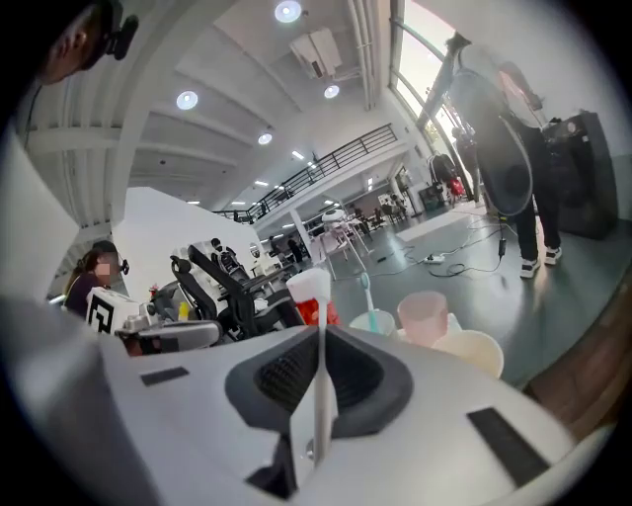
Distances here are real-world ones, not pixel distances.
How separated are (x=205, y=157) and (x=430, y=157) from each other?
7976 millimetres

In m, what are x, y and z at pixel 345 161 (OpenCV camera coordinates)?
(0.893, -3.594, 5.383)

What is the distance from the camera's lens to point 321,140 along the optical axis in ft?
17.263

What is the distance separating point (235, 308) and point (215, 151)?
22.337 feet

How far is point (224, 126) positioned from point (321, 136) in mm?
3734

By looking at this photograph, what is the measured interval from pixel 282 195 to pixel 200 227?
13.814 feet

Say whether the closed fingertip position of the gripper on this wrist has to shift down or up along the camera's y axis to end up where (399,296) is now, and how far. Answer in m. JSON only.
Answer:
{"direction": "down", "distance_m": 0.336}

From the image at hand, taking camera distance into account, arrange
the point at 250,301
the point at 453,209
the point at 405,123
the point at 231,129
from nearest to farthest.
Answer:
1. the point at 250,301
2. the point at 453,209
3. the point at 405,123
4. the point at 231,129

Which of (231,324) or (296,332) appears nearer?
(296,332)

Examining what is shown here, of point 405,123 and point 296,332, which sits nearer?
point 296,332

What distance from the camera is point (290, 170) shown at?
6.184m

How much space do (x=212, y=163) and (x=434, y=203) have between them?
28.261 feet

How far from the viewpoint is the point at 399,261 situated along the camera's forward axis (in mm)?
1859

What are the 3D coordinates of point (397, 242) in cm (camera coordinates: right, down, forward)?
(146.1, -17.5, 273.2)

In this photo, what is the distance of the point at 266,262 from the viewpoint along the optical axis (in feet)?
15.244

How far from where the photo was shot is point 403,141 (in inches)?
168.20

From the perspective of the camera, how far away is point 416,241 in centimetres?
223.1

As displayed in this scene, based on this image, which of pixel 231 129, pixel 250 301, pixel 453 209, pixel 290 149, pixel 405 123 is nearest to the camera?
pixel 250 301

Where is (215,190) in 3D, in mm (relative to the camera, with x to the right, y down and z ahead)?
(-5398, -3097, 6256)

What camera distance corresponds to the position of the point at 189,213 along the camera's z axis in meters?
2.964

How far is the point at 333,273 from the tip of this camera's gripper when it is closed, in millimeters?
2267

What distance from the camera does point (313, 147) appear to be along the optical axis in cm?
551.0

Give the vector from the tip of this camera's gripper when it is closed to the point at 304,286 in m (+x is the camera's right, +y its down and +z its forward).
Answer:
(-0.019, -0.004, 0.101)

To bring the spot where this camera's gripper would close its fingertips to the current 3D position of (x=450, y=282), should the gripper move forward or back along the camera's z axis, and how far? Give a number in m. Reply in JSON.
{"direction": "forward", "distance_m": 0.850}

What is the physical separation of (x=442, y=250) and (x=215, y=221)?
16.611 feet

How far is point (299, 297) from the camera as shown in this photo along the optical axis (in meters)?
0.217
